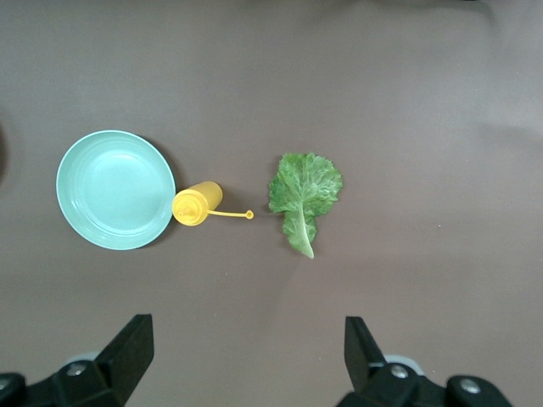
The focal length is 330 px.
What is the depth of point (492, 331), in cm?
59.5
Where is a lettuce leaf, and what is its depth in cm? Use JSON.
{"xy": [306, 184], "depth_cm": 53.9}
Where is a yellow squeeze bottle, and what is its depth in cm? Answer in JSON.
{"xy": [197, 203], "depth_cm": 41.4}
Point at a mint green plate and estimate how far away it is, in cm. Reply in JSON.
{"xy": [115, 186], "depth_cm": 55.6}
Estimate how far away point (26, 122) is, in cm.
54.4
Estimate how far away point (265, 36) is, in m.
0.52
